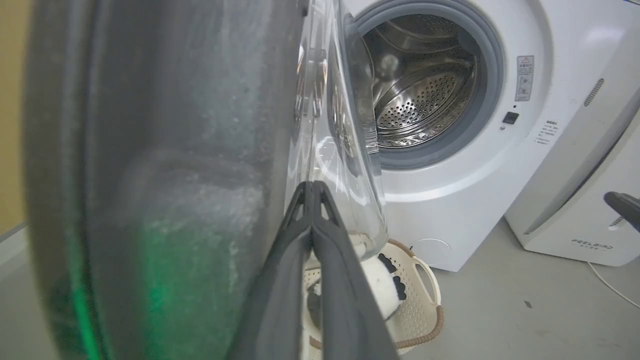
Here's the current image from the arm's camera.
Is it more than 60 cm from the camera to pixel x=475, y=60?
no

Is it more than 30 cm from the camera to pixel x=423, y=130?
yes

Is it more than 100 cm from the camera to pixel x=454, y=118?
no

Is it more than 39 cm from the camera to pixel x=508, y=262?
yes

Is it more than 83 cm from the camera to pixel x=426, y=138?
no

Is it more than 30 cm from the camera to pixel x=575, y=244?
yes

